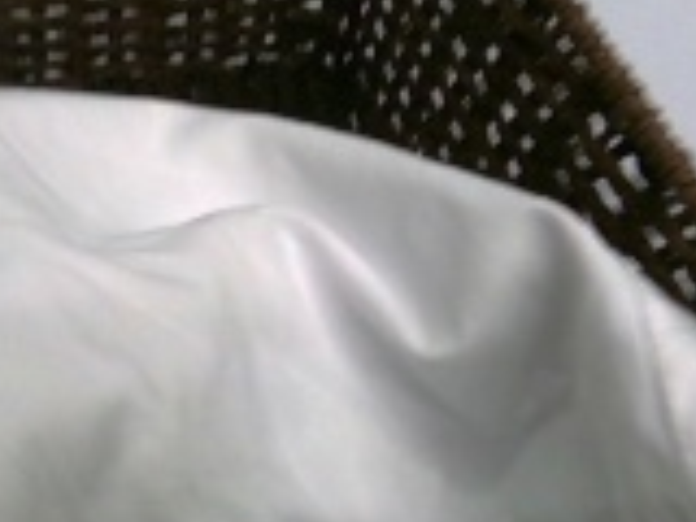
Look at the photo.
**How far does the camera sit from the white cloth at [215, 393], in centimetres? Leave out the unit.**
18

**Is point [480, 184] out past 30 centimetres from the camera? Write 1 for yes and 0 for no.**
0

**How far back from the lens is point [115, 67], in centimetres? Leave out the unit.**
30

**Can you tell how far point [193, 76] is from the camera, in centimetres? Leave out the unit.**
32

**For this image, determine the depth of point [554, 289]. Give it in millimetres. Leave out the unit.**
191

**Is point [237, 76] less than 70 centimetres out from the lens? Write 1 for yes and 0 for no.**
1

